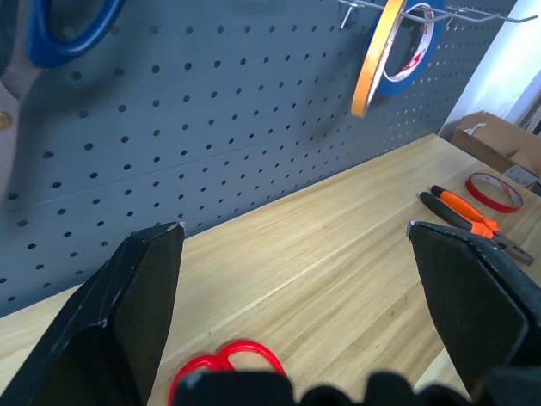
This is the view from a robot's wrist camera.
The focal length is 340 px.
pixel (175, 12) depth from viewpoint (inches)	8.2
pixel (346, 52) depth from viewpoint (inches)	13.3
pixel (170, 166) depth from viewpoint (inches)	11.2
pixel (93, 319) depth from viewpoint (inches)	2.4
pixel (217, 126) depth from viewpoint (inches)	11.4
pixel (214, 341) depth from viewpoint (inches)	11.0
